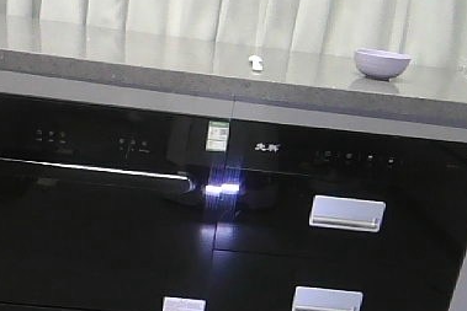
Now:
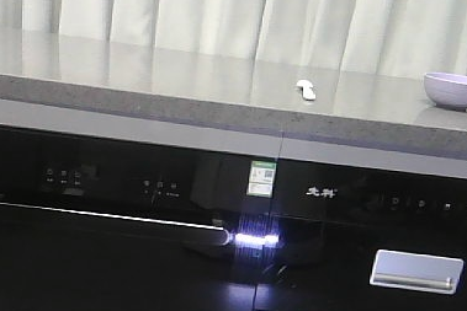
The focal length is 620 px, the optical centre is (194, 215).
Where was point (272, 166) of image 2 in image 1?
[226, 125]
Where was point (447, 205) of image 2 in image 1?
[370, 157]
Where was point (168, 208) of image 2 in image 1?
[139, 161]
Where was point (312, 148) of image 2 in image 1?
[258, 109]
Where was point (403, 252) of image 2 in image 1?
[336, 197]
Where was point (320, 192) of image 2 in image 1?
[267, 147]
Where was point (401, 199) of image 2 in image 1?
[332, 152]
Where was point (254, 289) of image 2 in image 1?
[214, 231]
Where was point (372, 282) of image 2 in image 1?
[311, 223]
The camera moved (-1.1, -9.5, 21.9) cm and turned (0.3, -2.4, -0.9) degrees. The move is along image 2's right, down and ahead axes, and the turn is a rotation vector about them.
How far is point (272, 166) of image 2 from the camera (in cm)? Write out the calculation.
Match in image 1: (226, 125)
Lens distortion: small
With the camera's turn undone = (226, 125) rotated by (-0.3, 2.4, 0.9) degrees = (253, 129)
Parallax in y = 129 - 166 = -37 px
Pixels from centre = 129 - 215 = -86 px
Depth = (focal length * move down - pixels from centre * move ahead) / parallax = (620 * (-9.5) - (-86) * 21.9) / (-37) = (-5890 - (-1883.4)) / (-37) = -4006.6 / (-37) = 108.3 cm
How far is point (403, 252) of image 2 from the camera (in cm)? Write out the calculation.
Match in image 1: (336, 197)
Lens distortion: small
With the camera's turn undone = (336, 197) rotated by (-0.3, 2.4, 0.9) degrees = (364, 203)
Parallax in y = 203 - 252 = -49 px
Pixels from centre = 203 - 215 = -12 px
Depth = (focal length * move down - pixels from centre * move ahead) / parallax = (620 * (-9.5) - (-12) * 21.9) / (-49) = (-5890 - (-262.8)) / (-49) = -5627.2 / (-49) = 114.8 cm
